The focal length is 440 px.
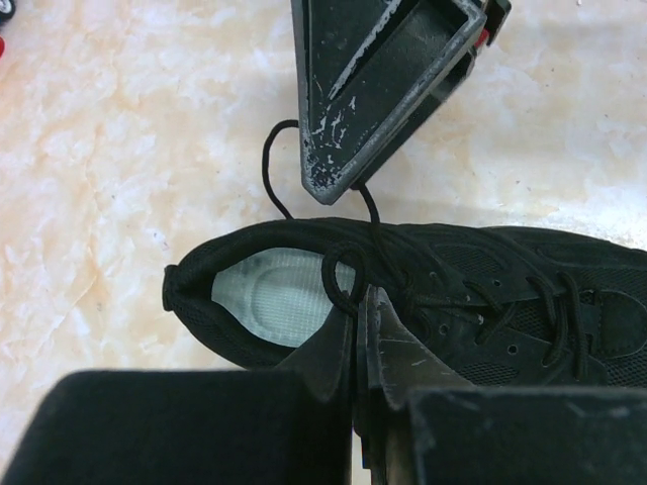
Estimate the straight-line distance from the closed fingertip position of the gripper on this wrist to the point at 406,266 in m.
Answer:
0.037

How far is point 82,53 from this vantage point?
41.9cm

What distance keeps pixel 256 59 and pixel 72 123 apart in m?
0.173

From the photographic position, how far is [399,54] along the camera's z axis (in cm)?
14.5

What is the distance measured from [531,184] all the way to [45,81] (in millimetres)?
430

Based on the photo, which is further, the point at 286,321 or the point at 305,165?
the point at 286,321

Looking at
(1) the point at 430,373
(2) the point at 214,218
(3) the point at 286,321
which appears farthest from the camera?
(2) the point at 214,218

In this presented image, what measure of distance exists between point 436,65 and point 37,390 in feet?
1.149

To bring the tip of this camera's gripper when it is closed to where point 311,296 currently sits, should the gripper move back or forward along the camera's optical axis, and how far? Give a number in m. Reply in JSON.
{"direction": "forward", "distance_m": 0.073}

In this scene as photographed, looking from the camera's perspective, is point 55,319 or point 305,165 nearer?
point 305,165

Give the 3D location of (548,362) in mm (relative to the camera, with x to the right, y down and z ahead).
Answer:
(92, 49, 170)

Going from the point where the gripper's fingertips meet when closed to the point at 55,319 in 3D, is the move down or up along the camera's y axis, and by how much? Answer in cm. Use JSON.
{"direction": "down", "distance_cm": 3.9}

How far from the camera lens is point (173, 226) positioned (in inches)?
13.29

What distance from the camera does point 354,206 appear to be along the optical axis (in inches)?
11.78

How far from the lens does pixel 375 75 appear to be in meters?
0.149

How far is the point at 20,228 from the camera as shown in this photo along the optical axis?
380 mm

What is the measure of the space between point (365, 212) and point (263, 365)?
13.6cm

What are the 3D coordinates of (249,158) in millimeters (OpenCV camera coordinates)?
(-55, -63, 335)

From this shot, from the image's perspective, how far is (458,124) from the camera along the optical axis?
0.963 feet

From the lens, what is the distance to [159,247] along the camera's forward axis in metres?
0.336

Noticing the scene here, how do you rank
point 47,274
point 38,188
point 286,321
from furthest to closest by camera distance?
point 38,188 > point 47,274 > point 286,321

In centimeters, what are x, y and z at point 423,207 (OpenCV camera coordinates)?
(6.6, -2.3, 28.5)

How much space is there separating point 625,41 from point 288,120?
9.48 inches

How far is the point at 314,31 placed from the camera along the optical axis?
0.493ft

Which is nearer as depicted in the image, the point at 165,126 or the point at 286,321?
the point at 286,321

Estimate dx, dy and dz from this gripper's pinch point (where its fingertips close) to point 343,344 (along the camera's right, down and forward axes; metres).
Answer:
(-0.010, 0.002, -0.055)

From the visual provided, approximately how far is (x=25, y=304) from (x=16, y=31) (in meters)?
0.281
